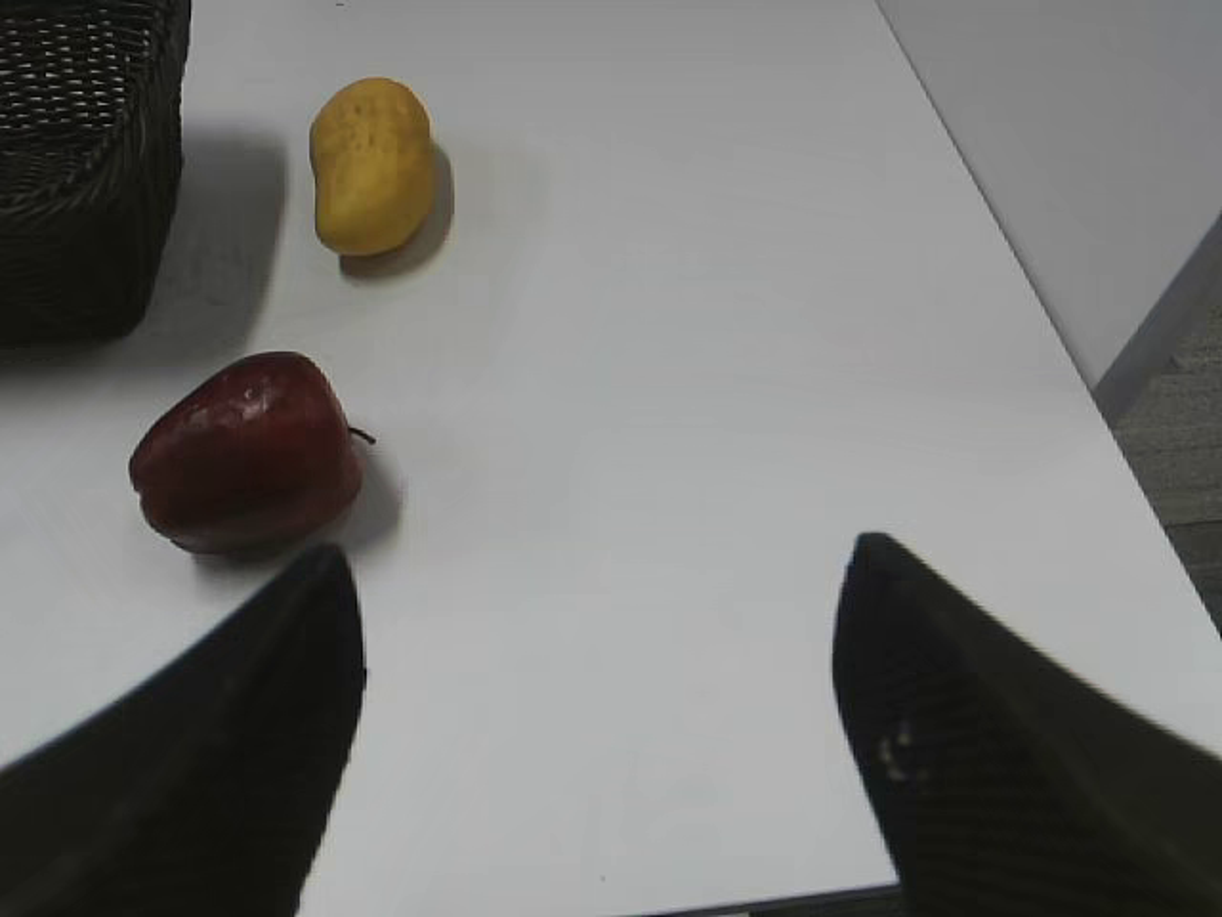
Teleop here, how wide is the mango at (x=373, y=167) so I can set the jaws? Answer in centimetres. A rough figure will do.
6 cm
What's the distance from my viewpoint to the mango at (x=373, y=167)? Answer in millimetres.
447 mm
